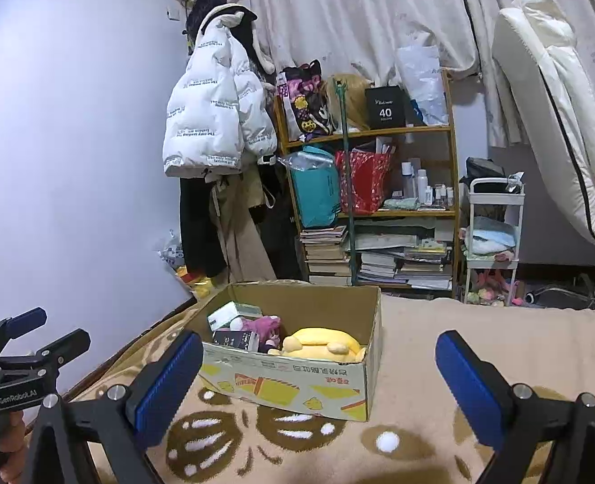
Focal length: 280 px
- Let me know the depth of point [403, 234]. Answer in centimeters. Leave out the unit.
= 111
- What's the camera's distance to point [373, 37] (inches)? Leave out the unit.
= 36
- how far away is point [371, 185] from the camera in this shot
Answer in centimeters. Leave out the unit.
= 104
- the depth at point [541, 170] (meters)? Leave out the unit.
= 0.68
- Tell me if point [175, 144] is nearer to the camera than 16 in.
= no
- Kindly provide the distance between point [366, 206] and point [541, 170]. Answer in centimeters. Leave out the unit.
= 72
